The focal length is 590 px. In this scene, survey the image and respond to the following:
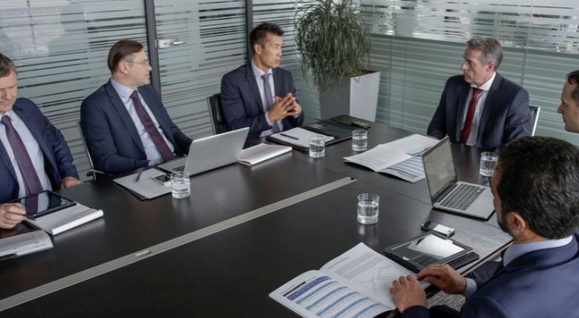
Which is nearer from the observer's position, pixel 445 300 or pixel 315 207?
pixel 315 207

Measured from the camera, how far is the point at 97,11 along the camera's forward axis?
468 cm

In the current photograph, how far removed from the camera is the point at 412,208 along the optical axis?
8.51ft

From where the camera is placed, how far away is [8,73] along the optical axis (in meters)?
2.90

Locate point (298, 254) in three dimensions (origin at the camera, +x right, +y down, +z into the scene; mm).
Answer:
(34, 354, 2182)

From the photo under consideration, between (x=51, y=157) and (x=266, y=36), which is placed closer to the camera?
(x=51, y=157)

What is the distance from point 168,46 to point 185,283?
3586 millimetres

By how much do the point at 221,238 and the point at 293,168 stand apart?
34.4 inches

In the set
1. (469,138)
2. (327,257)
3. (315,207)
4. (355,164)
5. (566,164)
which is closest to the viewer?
(566,164)

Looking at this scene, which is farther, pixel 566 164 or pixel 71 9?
pixel 71 9

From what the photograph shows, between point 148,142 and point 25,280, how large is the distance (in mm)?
1796

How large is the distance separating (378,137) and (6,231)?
212 centimetres

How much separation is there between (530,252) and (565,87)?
5.44 ft

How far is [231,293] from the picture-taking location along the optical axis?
75.5 inches

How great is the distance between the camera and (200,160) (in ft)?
9.70

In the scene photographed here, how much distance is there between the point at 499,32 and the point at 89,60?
11.4ft

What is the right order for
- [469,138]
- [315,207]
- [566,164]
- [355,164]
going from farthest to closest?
[469,138] > [355,164] > [315,207] > [566,164]

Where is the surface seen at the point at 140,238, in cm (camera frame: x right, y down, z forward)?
(-59, 31, 231)

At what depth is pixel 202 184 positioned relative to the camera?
2.89 m

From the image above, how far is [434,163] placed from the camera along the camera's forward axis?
2.67 m

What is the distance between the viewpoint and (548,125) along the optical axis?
4.94 meters

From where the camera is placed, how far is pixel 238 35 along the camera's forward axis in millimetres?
5680

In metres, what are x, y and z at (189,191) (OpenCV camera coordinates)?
(-0.47, 0.15, 2.75)
